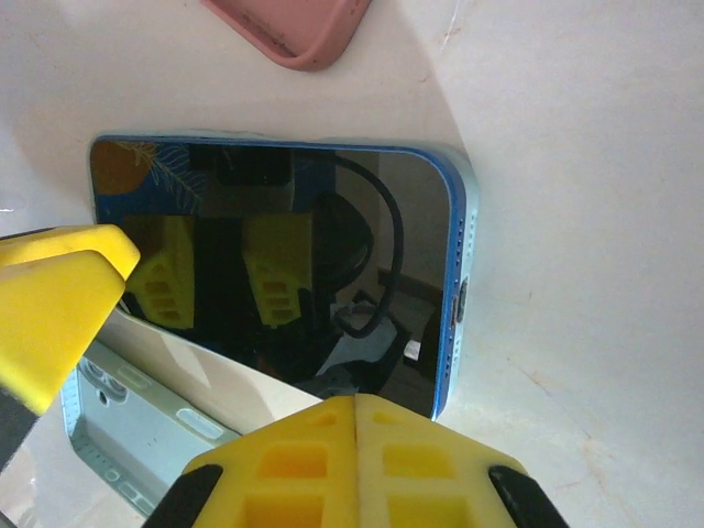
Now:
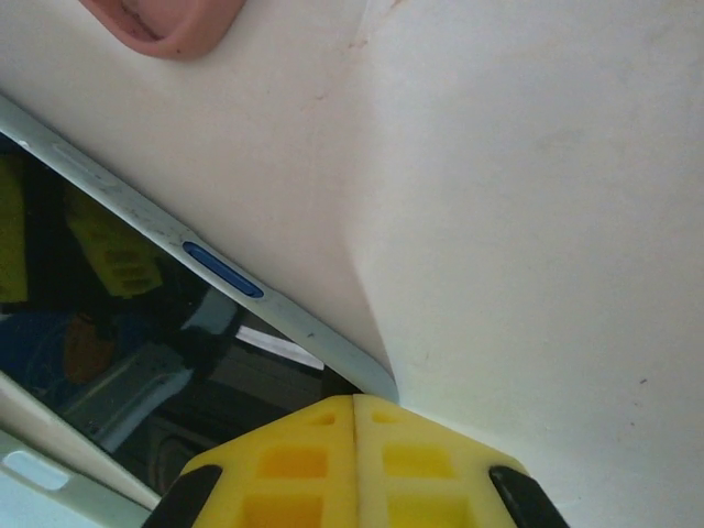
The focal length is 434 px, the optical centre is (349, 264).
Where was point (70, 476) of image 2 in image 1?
[224, 431]
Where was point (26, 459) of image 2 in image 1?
[192, 415]
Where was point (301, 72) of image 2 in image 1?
[408, 62]
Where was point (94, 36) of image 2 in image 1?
[252, 66]
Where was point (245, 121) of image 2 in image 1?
[364, 109]
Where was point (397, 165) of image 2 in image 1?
[491, 124]
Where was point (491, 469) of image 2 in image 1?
on the gripper
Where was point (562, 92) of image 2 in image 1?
[635, 36]
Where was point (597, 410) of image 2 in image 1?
out of view
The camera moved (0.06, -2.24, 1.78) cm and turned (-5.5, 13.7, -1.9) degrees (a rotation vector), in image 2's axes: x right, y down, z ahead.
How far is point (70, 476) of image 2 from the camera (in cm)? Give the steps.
In image 1: (224, 431)
Lens distortion: small
Corrected for the turn = (224, 431) rotated by (5.5, -13.7, 1.9) degrees = (102, 393)
Shift in y = 393 - 476 = -83 px
Pixels from centre = 393 - 264 = 129 px
Depth = (focal length * move down - pixels from centre * move ahead) / shift = (434 * (-2.24) - 129 * 1.78) / (-83) = (-972.16 - 229.62) / (-83) = -1201.78 / (-83) = 14.5 cm
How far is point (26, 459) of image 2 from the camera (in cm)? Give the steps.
In image 1: (192, 415)
Lens distortion: small
Corrected for the turn = (192, 415) rotated by (5.5, -13.7, 1.9) degrees = (63, 378)
Shift in y = 378 - 459 = -81 px
Pixels from centre = 378 - 264 = 114 px
Depth = (focal length * move down - pixels from centre * move ahead) / shift = (434 * (-2.24) - 114 * 1.78) / (-81) = (-972.16 - 202.92) / (-81) = -1175.08 / (-81) = 14.5 cm
